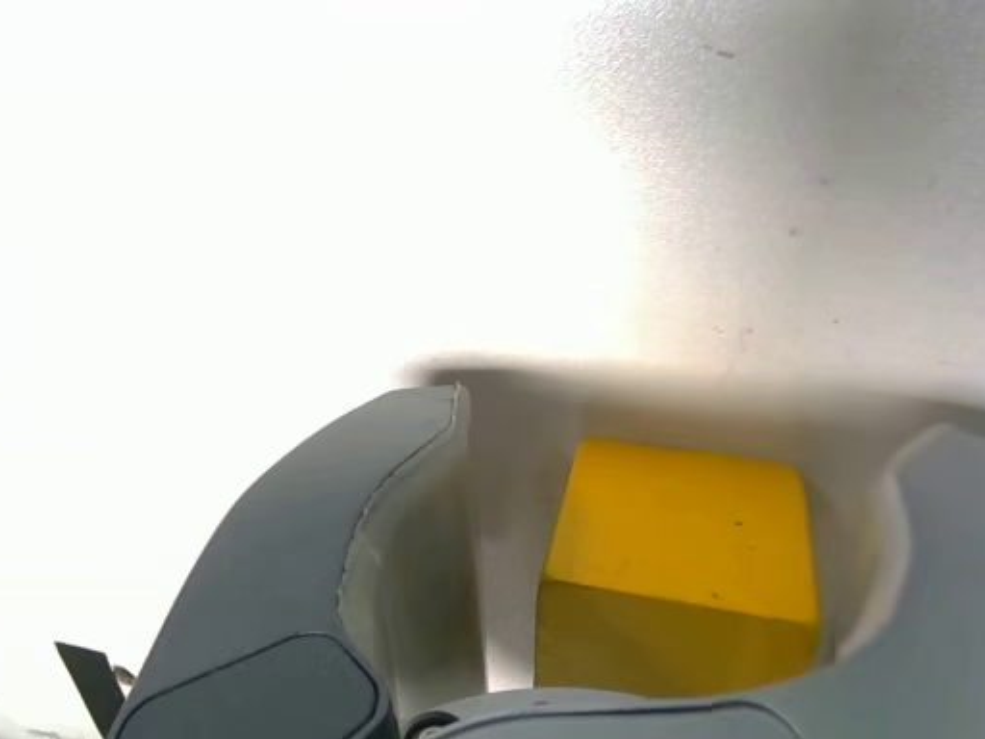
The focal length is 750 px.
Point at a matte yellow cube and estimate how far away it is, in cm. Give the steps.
Location: (678, 591)
Edges: (548, 560), (814, 588)
Apparent span = sqrt((814 - 548)^2 + (588 - 560)^2) = 267 px
Actual span ≈ 3.9 cm
Distance = focal length * actual span / apparent span = 750 * 3.9 / 267 = 11.0 cm
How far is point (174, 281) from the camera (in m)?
0.15
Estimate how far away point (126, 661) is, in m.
0.23
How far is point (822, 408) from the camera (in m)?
0.13
